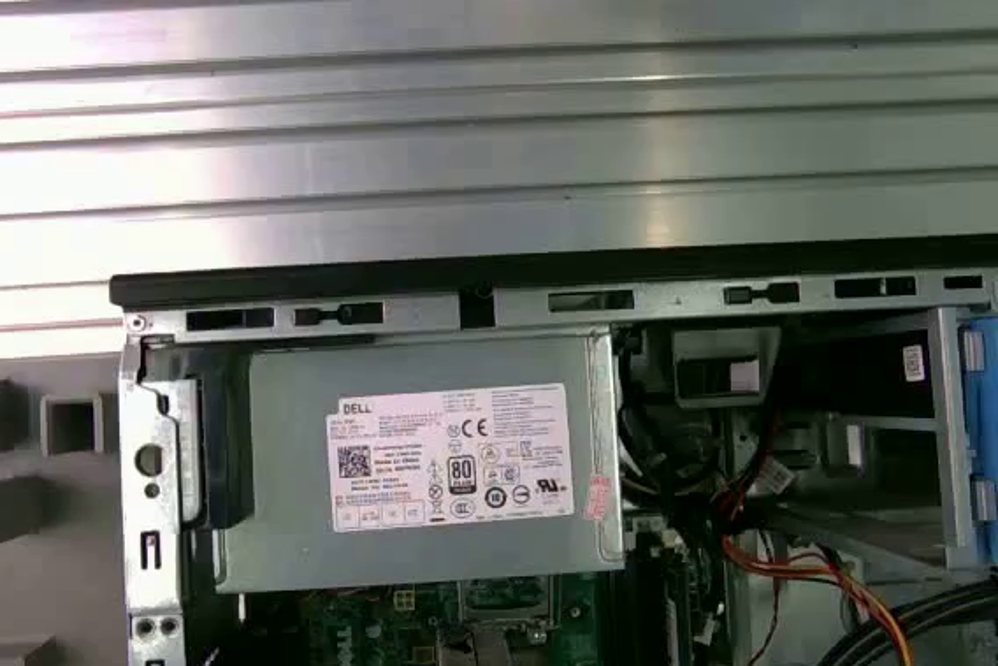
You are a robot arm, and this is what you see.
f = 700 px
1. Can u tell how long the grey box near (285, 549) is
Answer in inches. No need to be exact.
about 5 in
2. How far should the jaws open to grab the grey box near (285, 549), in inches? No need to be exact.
about 3 in
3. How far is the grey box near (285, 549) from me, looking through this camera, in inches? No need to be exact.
about 9 in
